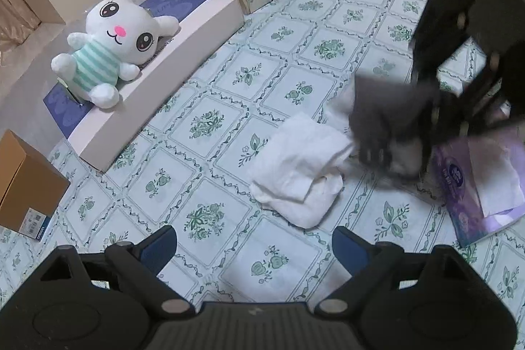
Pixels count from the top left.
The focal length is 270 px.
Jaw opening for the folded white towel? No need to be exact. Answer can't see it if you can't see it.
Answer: I'd say 9 cm.
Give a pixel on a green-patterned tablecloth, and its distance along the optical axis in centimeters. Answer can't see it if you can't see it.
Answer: (225, 79), 39 cm
